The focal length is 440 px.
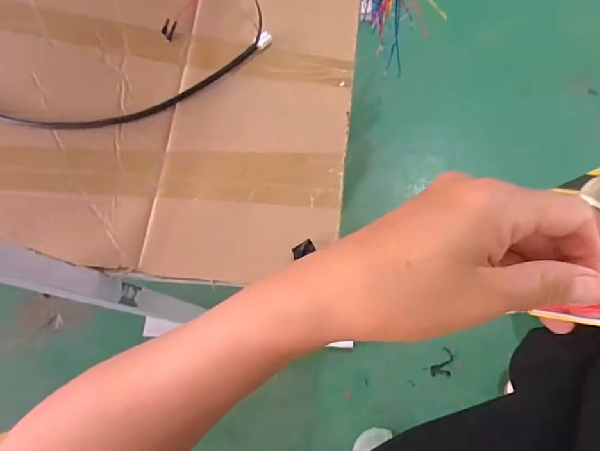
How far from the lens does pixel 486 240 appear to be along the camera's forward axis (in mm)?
171

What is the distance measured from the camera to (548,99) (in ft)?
3.381

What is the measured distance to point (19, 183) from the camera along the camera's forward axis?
1.649 feet

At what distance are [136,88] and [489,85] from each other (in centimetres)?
85.6

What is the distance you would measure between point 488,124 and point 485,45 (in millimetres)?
186

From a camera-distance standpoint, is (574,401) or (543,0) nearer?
(574,401)

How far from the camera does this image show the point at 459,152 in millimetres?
1090

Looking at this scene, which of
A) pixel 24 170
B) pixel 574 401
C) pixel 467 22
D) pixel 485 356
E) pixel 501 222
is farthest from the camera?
pixel 467 22

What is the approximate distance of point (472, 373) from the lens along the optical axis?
92.2cm

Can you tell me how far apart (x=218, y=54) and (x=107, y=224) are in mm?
233

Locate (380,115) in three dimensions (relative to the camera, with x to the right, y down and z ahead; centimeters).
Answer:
(19.5, -26.4, 105.3)

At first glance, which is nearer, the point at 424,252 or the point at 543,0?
the point at 424,252

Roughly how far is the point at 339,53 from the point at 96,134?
29.0 centimetres

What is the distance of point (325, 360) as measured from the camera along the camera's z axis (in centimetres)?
98.4

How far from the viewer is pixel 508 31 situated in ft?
3.352

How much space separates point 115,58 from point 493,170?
89.2 centimetres

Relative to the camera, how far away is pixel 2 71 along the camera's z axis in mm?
554

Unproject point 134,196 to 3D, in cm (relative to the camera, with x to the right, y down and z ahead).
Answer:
(-17.7, -3.1, 49.5)

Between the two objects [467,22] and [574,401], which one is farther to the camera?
[467,22]

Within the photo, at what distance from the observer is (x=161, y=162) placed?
50.3 centimetres

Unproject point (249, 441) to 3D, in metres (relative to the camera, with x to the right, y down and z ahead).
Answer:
(-0.105, 0.455, 0.943)

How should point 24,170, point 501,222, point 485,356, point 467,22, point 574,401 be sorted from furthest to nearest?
1. point 467,22
2. point 485,356
3. point 24,170
4. point 574,401
5. point 501,222

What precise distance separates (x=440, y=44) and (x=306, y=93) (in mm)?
688
